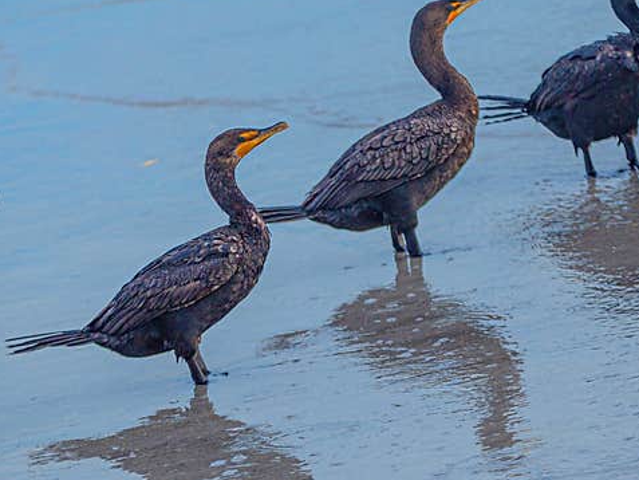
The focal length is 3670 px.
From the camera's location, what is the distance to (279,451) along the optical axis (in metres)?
13.4

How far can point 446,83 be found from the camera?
64.1ft

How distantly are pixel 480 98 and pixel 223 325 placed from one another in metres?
4.37

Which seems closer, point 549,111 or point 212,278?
point 212,278

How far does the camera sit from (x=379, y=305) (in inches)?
669

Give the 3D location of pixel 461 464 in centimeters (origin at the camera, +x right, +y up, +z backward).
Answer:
(48, -75, -1230)

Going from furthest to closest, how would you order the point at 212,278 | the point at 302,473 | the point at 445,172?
the point at 445,172 > the point at 212,278 > the point at 302,473

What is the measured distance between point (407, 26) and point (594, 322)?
14157mm

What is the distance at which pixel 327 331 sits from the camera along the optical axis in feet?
53.8

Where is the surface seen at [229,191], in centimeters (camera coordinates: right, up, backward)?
(-40, 22, -1653)

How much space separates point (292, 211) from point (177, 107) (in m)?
8.04

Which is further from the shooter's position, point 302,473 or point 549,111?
point 549,111

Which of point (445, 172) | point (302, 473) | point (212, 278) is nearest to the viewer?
point (302, 473)

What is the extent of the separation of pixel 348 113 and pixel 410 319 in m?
8.14

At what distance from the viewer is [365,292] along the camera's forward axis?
691 inches

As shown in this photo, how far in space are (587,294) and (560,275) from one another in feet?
2.71

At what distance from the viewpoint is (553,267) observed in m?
17.0

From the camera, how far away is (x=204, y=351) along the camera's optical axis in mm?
16707

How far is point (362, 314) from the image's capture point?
16799mm

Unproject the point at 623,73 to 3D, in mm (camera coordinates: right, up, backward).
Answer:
(1666, 914, -20186)

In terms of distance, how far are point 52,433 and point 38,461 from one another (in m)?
0.70

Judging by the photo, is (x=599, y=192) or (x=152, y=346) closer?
(x=152, y=346)

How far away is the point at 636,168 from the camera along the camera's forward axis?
20.2 m
